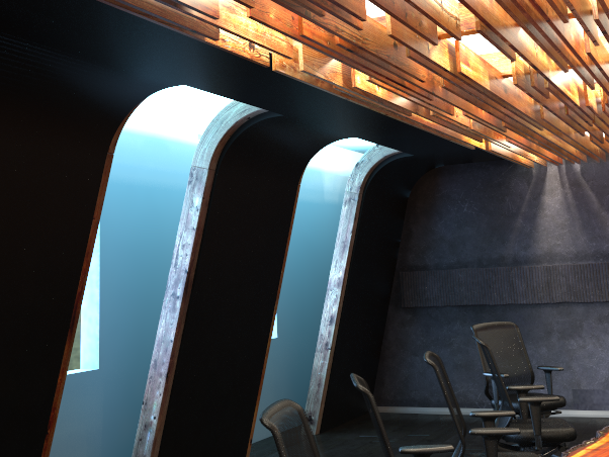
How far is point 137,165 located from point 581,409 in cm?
601

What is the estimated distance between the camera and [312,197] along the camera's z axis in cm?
1202

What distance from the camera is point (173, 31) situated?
461cm

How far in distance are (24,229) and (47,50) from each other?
1.28 m

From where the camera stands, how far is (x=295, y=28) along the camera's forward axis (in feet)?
14.4

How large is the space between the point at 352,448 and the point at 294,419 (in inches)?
231

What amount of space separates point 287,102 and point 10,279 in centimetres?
237

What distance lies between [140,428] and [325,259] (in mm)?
5080

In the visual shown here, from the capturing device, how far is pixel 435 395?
1166cm

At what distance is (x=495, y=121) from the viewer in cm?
753

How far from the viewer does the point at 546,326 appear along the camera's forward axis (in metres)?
11.1

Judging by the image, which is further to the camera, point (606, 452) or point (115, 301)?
point (115, 301)

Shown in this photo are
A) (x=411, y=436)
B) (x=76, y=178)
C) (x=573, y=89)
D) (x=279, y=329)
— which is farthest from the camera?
(x=279, y=329)

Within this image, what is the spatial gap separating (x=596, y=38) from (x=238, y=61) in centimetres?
208

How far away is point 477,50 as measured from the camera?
7477 millimetres

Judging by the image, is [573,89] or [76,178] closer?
[76,178]

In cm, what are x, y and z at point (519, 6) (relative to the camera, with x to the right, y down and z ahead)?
(100, -102, 402)

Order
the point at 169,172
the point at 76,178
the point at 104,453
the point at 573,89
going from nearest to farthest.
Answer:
the point at 76,178 < the point at 573,89 < the point at 104,453 < the point at 169,172

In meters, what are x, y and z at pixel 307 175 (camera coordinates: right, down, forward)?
(0.03, -0.71, 11.92)

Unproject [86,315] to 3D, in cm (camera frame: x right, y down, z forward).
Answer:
(-190, 74, 799)

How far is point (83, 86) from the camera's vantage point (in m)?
5.50

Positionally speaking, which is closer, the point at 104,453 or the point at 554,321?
the point at 104,453

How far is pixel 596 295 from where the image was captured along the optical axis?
1081 cm
